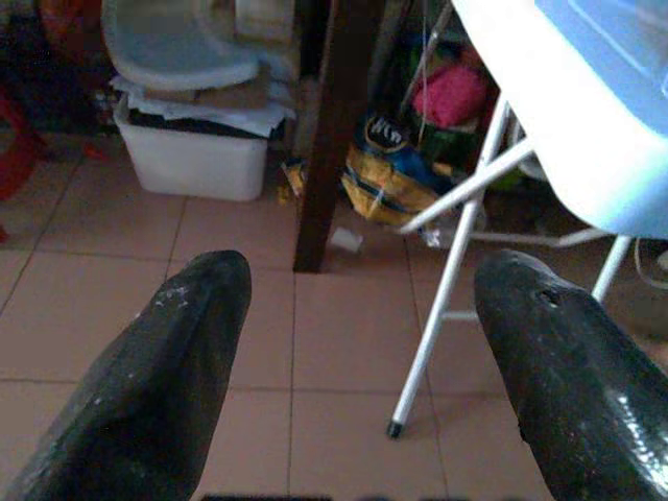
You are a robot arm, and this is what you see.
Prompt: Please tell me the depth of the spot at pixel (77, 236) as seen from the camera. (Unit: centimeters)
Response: About 91.1 cm

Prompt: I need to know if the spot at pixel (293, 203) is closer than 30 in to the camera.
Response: No

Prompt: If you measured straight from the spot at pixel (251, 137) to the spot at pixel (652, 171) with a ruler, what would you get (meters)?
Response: About 0.810 m

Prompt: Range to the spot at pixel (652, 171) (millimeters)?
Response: About 159 mm

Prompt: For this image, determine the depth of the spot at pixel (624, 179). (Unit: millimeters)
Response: About 166 mm

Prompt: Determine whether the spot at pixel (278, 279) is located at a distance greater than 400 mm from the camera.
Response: Yes

